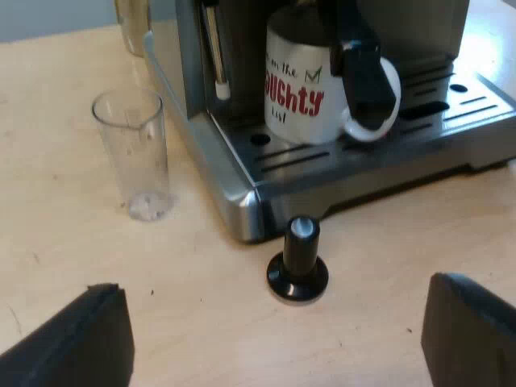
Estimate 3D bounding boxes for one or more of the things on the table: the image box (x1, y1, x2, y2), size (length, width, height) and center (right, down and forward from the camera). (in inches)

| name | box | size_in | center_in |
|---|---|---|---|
| black coffee tamper | [267, 216, 329, 302] | [1.9, 1.3, 2.7] | [1.2, 2.0, 14.5] |

